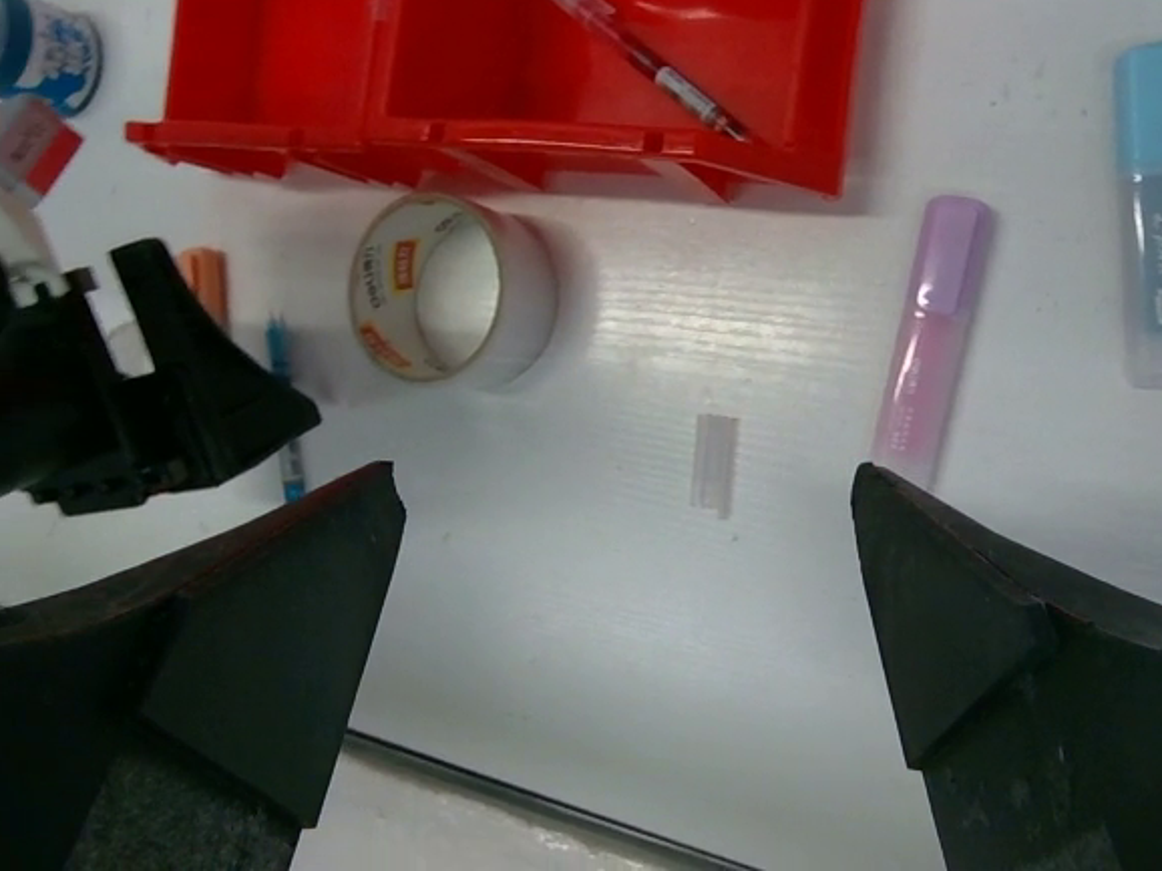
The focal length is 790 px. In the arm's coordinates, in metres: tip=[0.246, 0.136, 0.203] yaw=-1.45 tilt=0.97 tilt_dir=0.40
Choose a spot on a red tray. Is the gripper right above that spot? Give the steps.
Red tray: at (380, 45)
Spot straight below the gripper: (818, 448)
Offset right in the image ~ -0.153 m
Offset up in the image ~ 0.159 m
Image right, in the arm's axes = (cos(yaw), sin(yaw)) = (cos(-1.45), sin(-1.45)) = (0.121, -0.993)
Image up, in the arm's axes = (-sin(yaw), cos(yaw)) = (0.993, 0.121)
Move = offset right * image right + offset up * image up = -0.153 * (0.121, -0.993) + 0.159 * (0.993, 0.121) = (0.139, 0.171) m
New position = tip + move = (0.246, 0.136) + (0.139, 0.171) = (0.385, 0.307) m
Length of the move = sqrt(0.139**2 + 0.171**2) = 0.220 m
Lined up (within 0.02 m)? 0.220 >= 0.02, so no
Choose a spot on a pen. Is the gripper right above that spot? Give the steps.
Pen: at (586, 7)
Spot straight below the gripper: (818, 448)
Offset right in the image ~ -0.100 m
Offset up in the image ~ 0.197 m
Image right, in the arm's axes = (cos(yaw), sin(yaw)) = (cos(-1.45), sin(-1.45)) = (0.121, -0.993)
Image up, in the arm's axes = (-sin(yaw), cos(yaw)) = (0.993, 0.121)
Move = offset right * image right + offset up * image up = -0.100 * (0.121, -0.993) + 0.197 * (0.993, 0.121) = (0.184, 0.123) m
New position = tip + move = (0.246, 0.136) + (0.184, 0.123) = (0.430, 0.259) m
Length of the move = sqrt(0.184**2 + 0.123**2) = 0.221 m
Lined up (within 0.02 m)? 0.221 >= 0.02, so no
